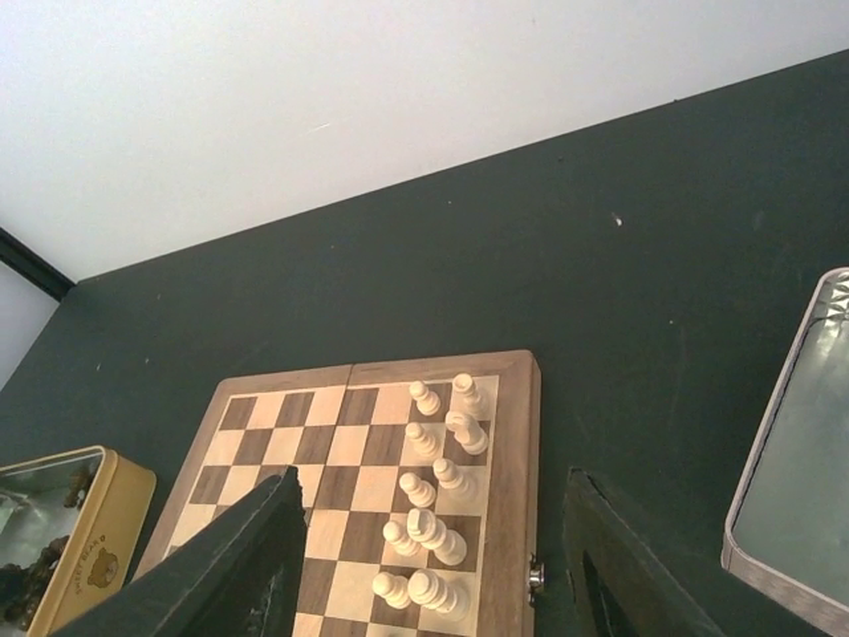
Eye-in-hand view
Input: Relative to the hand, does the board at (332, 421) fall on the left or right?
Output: Left
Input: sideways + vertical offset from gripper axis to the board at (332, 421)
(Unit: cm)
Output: Left 7.2 cm, then down 16.4 cm
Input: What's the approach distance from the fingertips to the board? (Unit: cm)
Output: Roughly 24.1 cm
